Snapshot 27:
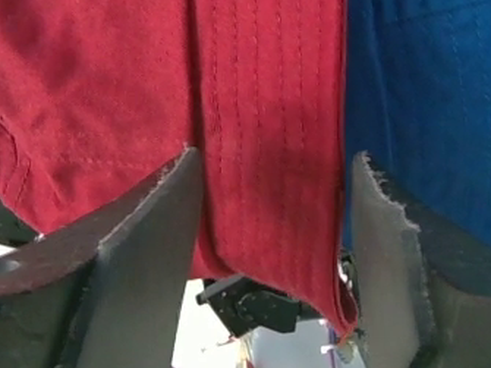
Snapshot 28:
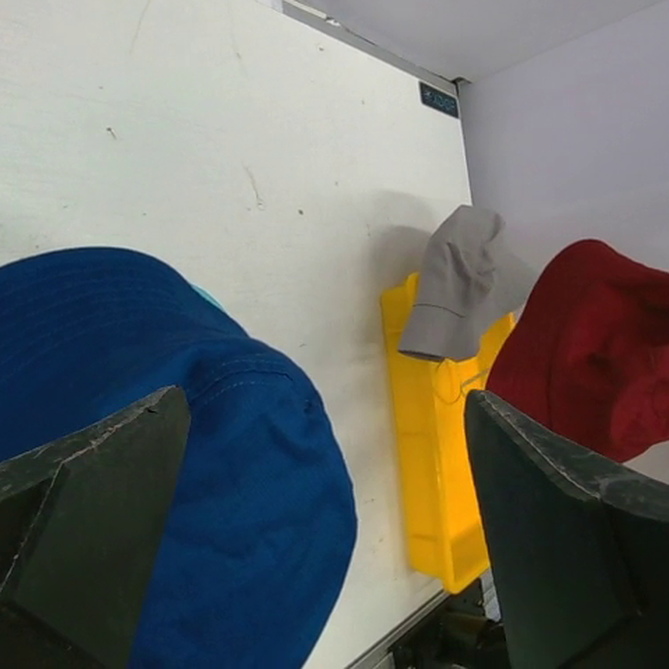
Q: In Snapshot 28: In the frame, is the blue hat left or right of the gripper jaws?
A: left
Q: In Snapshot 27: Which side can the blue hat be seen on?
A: right
